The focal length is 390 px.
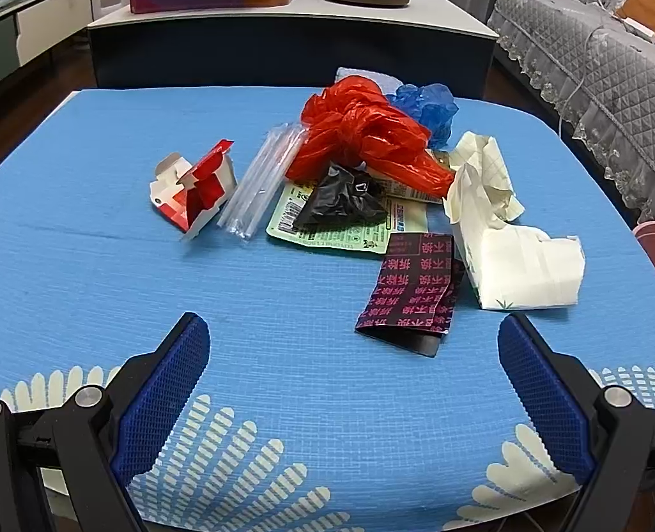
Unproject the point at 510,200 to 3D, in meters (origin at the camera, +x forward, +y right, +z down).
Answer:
(0.315, 0.160, -0.054)

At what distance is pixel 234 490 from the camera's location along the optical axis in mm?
170

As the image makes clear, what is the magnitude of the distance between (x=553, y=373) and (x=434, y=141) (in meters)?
0.301

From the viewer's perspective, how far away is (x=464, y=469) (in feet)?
0.588

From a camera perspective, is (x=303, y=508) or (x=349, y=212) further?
(x=349, y=212)

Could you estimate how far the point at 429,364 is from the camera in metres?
0.224

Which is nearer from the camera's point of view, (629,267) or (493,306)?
(493,306)

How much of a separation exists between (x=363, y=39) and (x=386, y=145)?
25.1 centimetres

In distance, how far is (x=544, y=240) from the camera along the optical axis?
10.65 inches

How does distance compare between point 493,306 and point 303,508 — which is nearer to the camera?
point 303,508

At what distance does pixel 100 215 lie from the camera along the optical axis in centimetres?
29.4

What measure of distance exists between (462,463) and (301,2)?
1.874 feet

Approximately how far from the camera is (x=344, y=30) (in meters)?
0.430

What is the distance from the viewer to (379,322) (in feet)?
0.758

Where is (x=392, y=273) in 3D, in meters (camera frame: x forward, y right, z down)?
(0.262, 0.044, 0.005)

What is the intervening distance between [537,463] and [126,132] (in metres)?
0.477

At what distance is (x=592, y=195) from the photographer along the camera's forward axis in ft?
1.147
